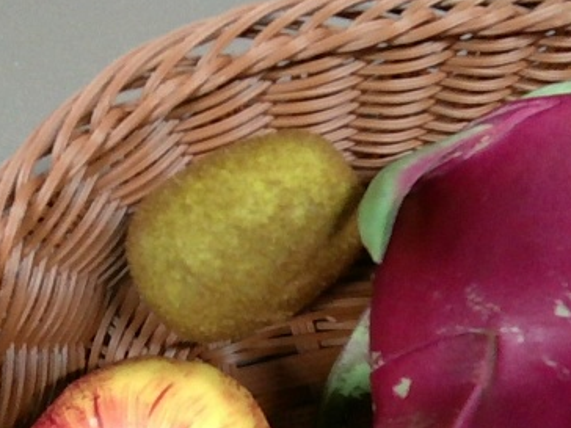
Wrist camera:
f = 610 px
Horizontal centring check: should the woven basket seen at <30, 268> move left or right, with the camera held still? Right
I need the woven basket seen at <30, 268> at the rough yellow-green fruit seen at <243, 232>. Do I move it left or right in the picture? Right
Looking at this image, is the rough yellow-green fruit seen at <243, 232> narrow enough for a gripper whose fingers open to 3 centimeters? Nope
